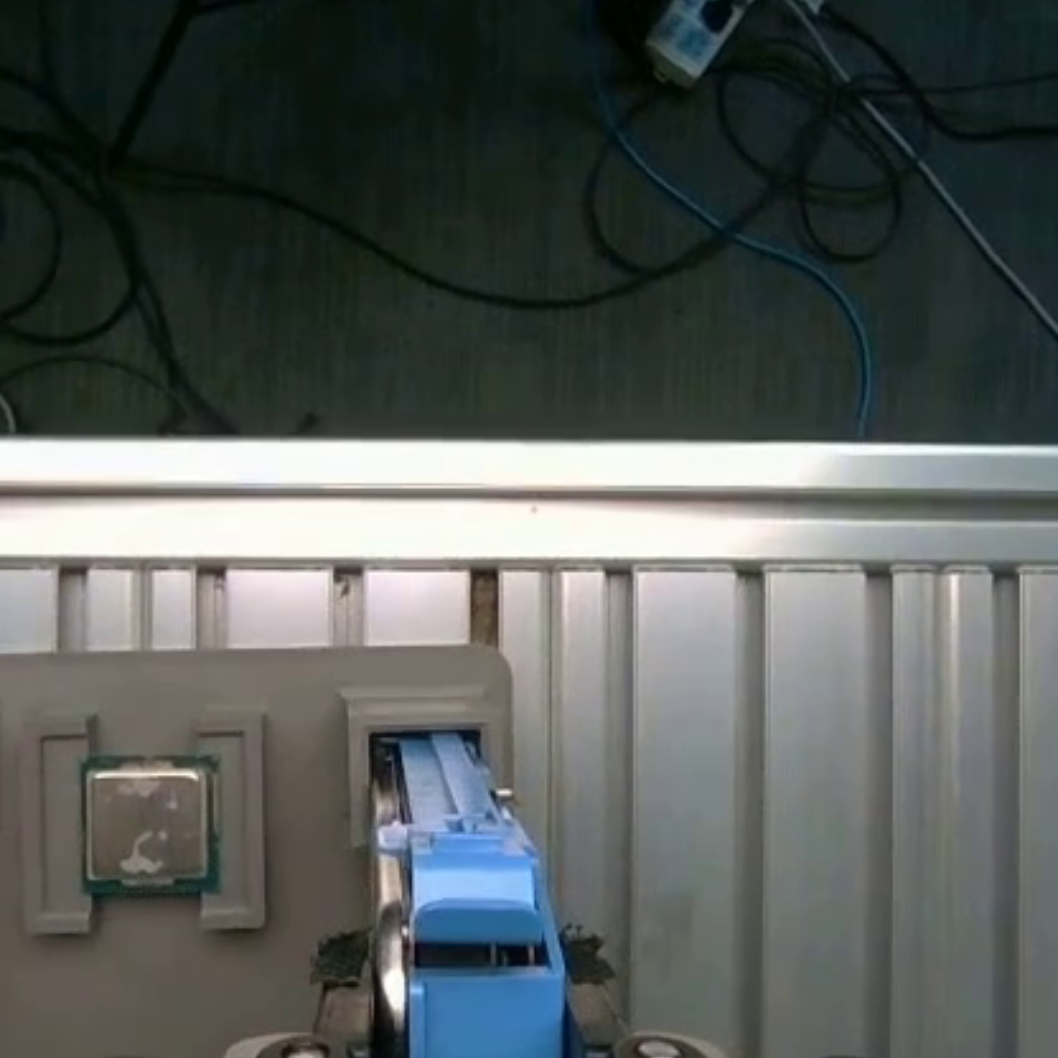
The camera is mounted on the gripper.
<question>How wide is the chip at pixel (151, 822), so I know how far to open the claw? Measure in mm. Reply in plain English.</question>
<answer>The real width of the chip at pixel (151, 822) is roughly 35 mm.</answer>
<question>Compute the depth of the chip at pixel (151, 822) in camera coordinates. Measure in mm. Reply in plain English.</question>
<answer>In this image, the depth of the chip at pixel (151, 822) is roughly 270 mm.</answer>
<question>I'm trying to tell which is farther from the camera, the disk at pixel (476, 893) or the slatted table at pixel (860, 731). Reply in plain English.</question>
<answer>Given the disk at pixel (476, 893) and the slatted table at pixel (860, 731), the farther one from the lens is the slatted table.</answer>
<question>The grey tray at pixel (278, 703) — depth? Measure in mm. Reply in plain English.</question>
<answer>The grey tray at pixel (278, 703) sits 285 mm from the camera.</answer>
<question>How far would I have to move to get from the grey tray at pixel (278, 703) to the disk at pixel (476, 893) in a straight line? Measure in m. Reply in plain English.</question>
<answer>Measured in 3D, the distance from the grey tray at pixel (278, 703) to the disk at pixel (476, 893) is 0.157 m.</answer>
